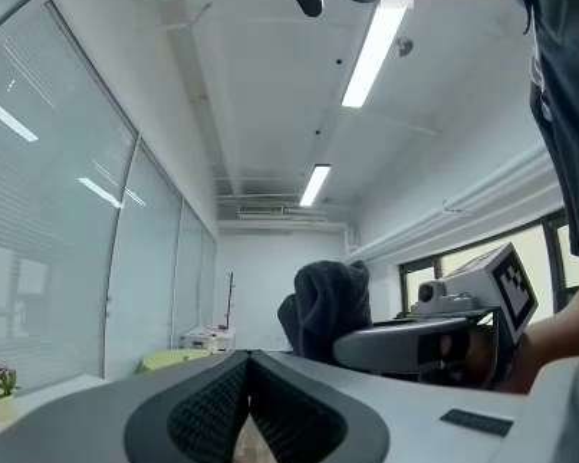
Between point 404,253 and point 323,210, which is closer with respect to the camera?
point 404,253

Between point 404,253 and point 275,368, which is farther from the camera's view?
point 404,253

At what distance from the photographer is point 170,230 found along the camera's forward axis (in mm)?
1883

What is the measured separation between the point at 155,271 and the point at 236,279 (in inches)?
88.83

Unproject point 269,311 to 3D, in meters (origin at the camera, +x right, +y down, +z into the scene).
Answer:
(-0.328, 1.408, 3.671)

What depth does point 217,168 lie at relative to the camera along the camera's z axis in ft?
11.068

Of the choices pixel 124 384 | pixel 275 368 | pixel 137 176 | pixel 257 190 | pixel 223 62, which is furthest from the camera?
pixel 257 190

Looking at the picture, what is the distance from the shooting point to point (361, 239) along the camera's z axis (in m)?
4.075

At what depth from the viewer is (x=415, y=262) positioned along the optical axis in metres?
3.375

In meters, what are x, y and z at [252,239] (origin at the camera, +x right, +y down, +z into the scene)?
(-0.706, 0.149, 4.094)

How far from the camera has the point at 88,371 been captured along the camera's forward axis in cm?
70.2

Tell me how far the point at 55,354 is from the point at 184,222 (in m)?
1.875

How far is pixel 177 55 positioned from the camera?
1674 millimetres

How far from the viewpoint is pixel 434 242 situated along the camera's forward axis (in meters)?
2.774

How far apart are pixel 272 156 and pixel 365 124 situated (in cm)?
135.9

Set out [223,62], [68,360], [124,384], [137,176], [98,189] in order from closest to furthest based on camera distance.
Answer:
[124,384] → [68,360] → [98,189] → [137,176] → [223,62]

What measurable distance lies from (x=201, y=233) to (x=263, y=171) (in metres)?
1.428

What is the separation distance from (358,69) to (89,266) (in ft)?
7.222

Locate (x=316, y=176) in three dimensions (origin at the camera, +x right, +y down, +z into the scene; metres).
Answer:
(0.357, -0.706, 2.786)

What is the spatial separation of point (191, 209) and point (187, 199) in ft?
0.666

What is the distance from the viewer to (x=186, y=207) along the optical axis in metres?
2.309

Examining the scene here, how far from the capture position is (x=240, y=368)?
8.7 centimetres
